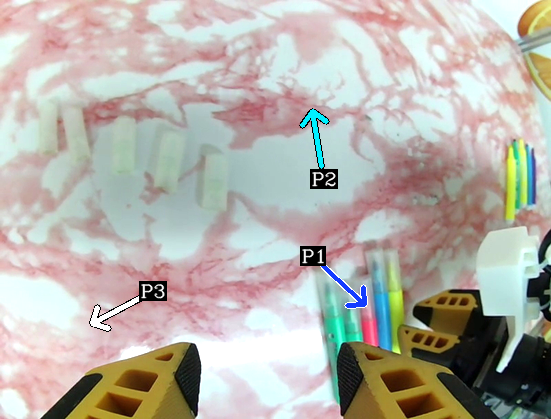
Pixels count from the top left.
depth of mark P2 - 21.4 cm
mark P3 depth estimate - 16.3 cm
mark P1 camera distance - 22.2 cm
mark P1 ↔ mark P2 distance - 15.9 cm
